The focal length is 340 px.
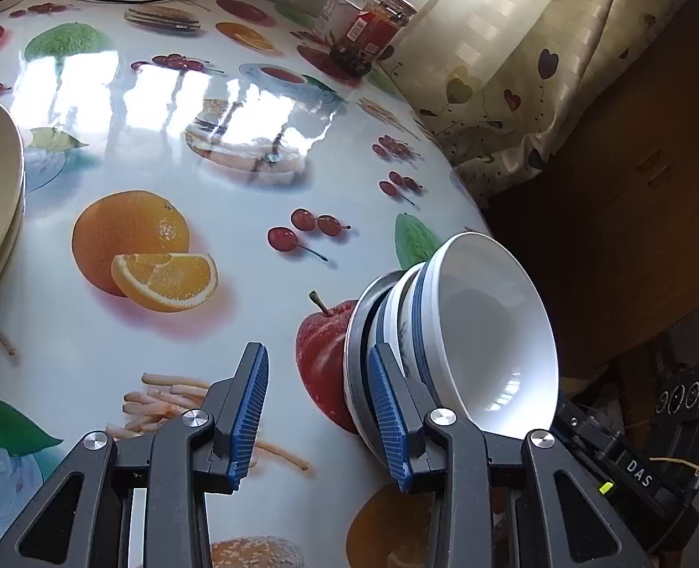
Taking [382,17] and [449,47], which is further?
[449,47]

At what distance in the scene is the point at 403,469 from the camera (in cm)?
6.9

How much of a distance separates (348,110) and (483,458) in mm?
366

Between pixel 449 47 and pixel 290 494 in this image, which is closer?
pixel 290 494

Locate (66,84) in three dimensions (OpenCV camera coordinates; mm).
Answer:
(-200, -143, 148)

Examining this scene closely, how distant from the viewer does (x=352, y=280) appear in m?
0.225

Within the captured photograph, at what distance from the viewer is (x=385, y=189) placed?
11.95 inches

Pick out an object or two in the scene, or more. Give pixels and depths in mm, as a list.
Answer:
- curtain (539,61): 491 mm
- red label (373,31): 356 mm
- white tub (337,9): 383 mm

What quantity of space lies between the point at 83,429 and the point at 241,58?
1.141ft

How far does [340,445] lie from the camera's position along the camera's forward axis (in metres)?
0.167

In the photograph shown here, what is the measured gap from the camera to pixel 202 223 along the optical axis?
176 mm

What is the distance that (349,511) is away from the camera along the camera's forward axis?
0.491ft

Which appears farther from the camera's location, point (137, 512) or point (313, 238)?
point (313, 238)

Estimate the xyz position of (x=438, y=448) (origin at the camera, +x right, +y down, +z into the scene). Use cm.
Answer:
(2.2, 4.0, 7.4)

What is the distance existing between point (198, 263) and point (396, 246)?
15.9 cm

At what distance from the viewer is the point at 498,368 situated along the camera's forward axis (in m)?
0.168

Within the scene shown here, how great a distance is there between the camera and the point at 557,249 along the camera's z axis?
2.925ft

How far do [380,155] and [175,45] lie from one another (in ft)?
0.785
